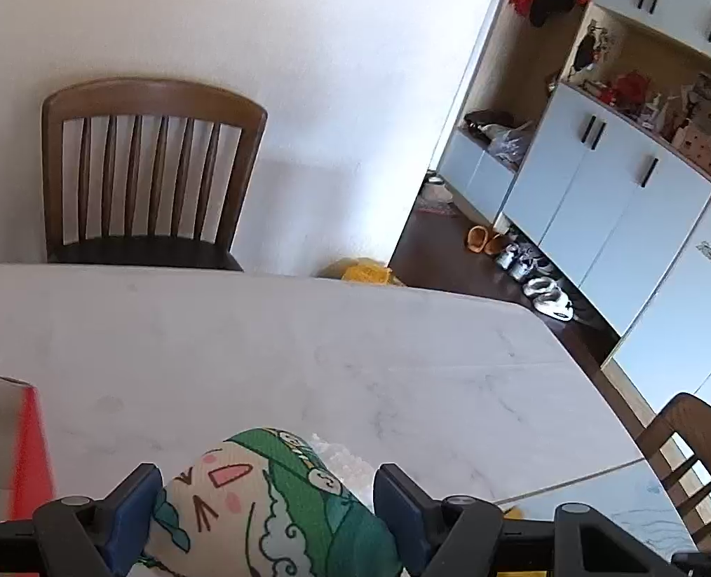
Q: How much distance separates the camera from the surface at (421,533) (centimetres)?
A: Roughly 10.4 cm from the viewpoint.
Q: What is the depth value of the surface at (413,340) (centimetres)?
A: 55.7 cm from the camera.
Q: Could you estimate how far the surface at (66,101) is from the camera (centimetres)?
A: About 82.8 cm.
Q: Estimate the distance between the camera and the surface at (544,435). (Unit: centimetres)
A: Close to 51.1 cm.
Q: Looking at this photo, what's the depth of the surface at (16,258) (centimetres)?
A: I'd estimate 106.4 cm.
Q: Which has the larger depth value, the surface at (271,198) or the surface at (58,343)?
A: The surface at (271,198) is farther.
